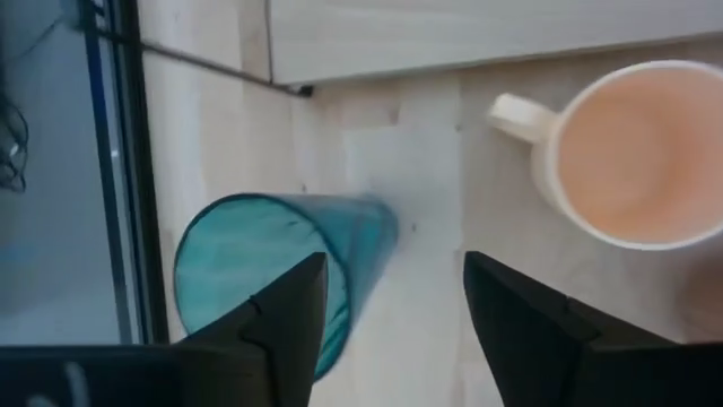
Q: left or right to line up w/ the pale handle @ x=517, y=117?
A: right
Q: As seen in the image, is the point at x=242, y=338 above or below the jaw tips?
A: below
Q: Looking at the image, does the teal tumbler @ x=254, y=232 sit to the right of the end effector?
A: no
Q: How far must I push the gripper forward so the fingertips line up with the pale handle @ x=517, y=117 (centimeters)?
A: 9.9cm
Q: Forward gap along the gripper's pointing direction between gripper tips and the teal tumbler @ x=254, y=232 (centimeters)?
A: 5.5cm
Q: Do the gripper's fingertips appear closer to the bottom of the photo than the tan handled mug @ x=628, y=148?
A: yes
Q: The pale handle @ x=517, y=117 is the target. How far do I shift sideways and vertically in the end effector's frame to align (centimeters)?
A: right: 7.0cm, up: 3.5cm
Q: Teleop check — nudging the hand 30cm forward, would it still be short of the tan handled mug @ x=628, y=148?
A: no
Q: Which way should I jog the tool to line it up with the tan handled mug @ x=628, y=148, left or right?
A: right
